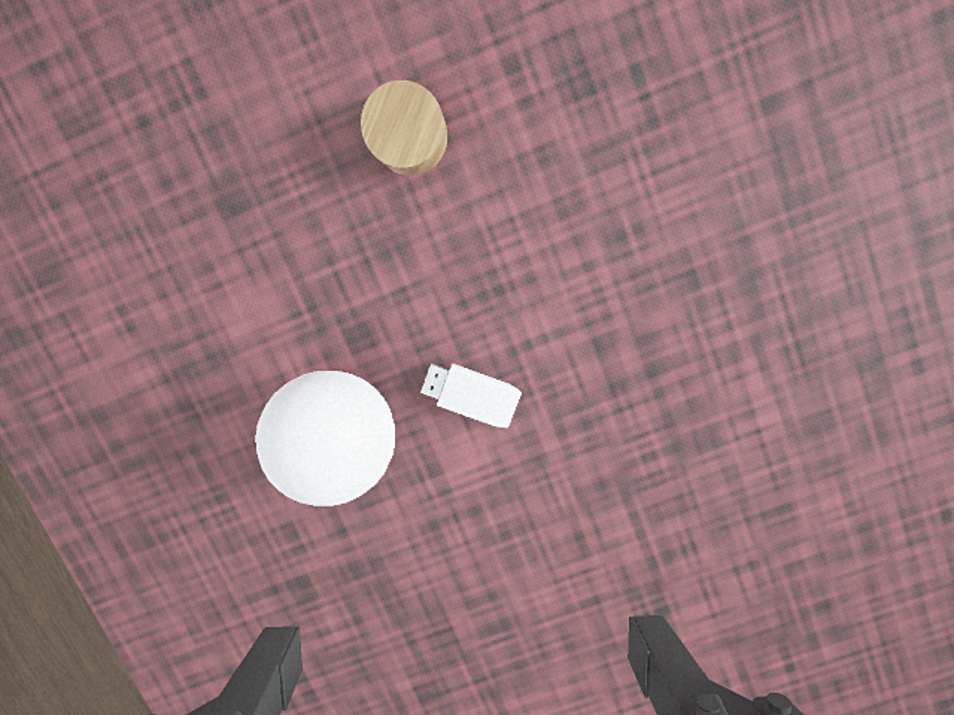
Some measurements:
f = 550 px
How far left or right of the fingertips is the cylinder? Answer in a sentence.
The left-right offset of the cylinder with respect to the end effector is 23 millimeters to the left.
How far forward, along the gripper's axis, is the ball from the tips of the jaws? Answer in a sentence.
The axial distance from the jaws to the ball is 66 millimeters.
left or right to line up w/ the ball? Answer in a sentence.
Aligning the TCP with the ball requires a shift to the left.
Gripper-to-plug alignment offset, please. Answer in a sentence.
You point straight at the plug after moving 4 millimeters to the right and 44 millimeters up.
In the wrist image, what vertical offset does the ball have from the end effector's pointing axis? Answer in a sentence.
Aligning the fingers with the ball, as seen in the wrist camera, takes a vertical move of 37 millimeters up.
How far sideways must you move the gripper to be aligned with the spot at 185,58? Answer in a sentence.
In the left-right direction, the spot at 185,58 is displaced from the claw by 117 millimeters to the left.
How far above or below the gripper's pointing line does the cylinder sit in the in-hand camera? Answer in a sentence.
Viewed through the wrist-mounted camera, the cylinder is displaced vertically from the gripper's boresight by 155 millimeters up.
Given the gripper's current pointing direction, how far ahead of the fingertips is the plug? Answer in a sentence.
The along-axis distance from the fingertips to the plug works out to 109 millimeters.
